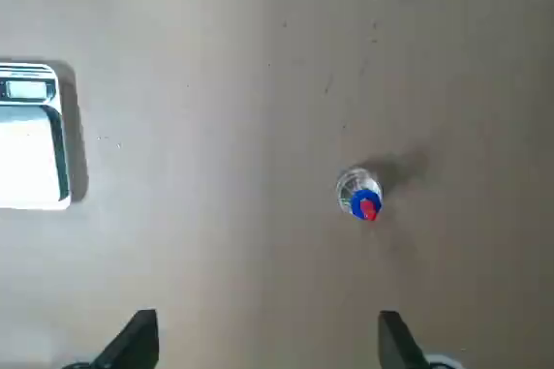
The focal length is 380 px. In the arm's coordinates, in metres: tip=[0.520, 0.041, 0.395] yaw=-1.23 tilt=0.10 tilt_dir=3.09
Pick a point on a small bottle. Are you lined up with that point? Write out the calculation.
Small bottle: at (358, 189)
Where the gripper would land: (297, 164)
Error right in the image: about 0.077 m
Error up in the image: about -0.018 m
Image right, in the arm's axes = (cos(yaw), sin(yaw)) = (cos(-1.23), sin(-1.23)) = (0.334, -0.942)
Image up, in the arm's axes = (-sin(yaw), cos(yaw)) = (0.942, 0.334)
Move = error right * image right + error up * image up = 0.077 * (0.334, -0.942) + (-0.018) * (0.942, 0.334) = (0.009, -0.079) m
Goal = tip + move = (0.520, 0.041) + (0.009, -0.079) = (0.529, -0.038) m
Distance to move = sqrt(0.009^2 + (-0.079)^2) = 0.080 m
Lined up (within 0.02 m)? 0.080 >= 0.02, so no
